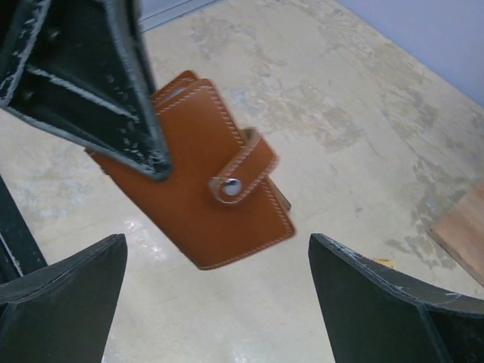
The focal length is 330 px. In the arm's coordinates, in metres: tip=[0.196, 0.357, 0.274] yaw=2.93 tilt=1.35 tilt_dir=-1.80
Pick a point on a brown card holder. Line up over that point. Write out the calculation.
Brown card holder: pixel (217, 207)
Where the gripper would land: (206, 326)
Offset right in the image ≈ 0.000 m
Offset up in the image ≈ 0.032 m
Image right, in the arm's axes = (cos(yaw), sin(yaw)) = (cos(2.93), sin(2.93)) = (-0.978, 0.210)
Image up, in the arm's axes = (-sin(yaw), cos(yaw)) = (-0.210, -0.978)
Move = offset right × image right + offset up × image up = 0.000 × (-0.978, 0.210) + 0.032 × (-0.210, -0.978) = (-0.007, -0.031) m
Target = tip + move = (0.196, 0.357) + (-0.007, -0.031) = (0.189, 0.326) m
Distance to move = √((-0.007)² + (-0.031)²) = 0.032 m
Lined up before the move (within 0.02 m)? 0.032 ≥ 0.02, so no
